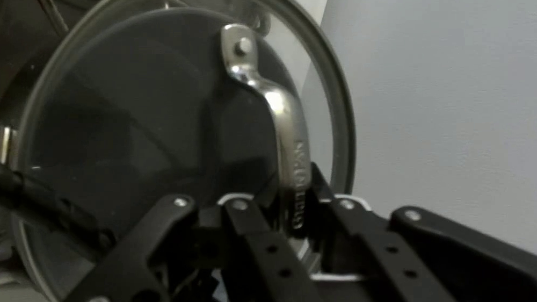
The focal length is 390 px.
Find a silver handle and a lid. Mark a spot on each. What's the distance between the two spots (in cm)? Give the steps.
Silver handle: at (238, 37), depth ≈ 14.3 cm
Lid: at (143, 129), depth ≈ 15.5 cm
Offset in the image plane ≈ 4.9 cm
Depth offset = 15.5 − 14.3 = 1.2 cm
Distance = √(offset in the image plane² + depth offset²) = √(4.9² + 1.2²) = 5.0 cm
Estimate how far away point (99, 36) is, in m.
0.140
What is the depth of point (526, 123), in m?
0.274
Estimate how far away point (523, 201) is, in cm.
26.8
